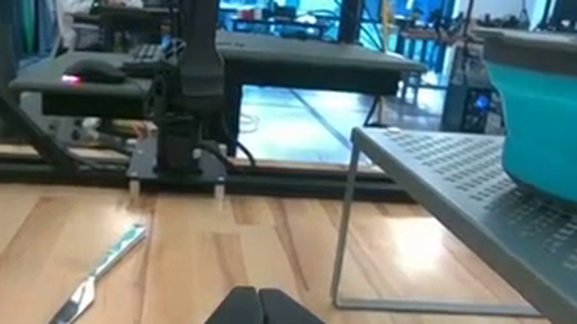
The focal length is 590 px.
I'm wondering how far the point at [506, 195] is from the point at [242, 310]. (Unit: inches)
11.0 in
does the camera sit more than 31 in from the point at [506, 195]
no
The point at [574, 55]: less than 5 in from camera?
no
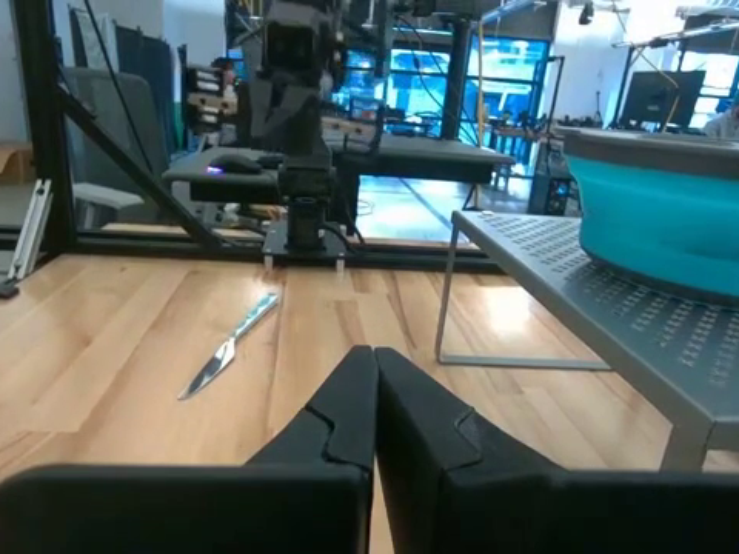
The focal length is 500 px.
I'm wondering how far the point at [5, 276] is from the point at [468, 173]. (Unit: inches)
35.6 in
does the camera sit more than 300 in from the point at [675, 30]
no
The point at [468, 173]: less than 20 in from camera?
no
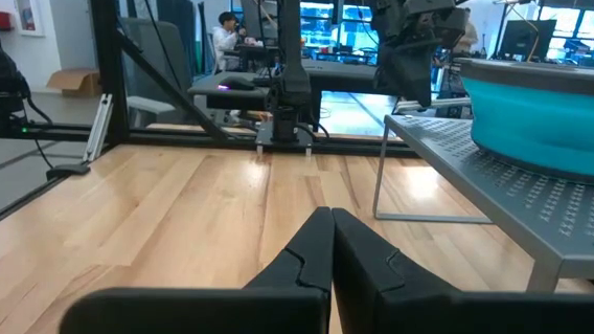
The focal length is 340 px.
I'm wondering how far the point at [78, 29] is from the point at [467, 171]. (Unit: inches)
206.5 in
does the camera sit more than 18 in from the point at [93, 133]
yes
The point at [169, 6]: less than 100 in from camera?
no
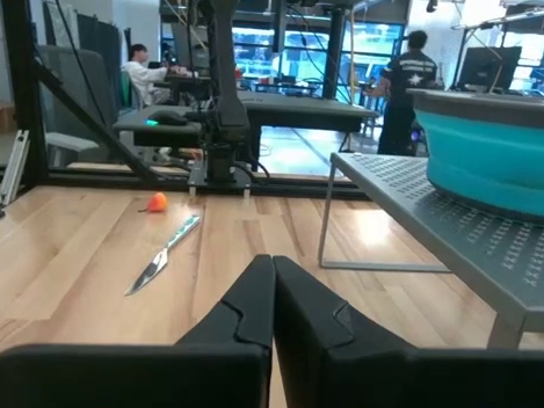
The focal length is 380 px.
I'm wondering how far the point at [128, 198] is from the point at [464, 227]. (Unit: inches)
22.6 in
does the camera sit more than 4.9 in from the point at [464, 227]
yes
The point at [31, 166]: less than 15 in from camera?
no
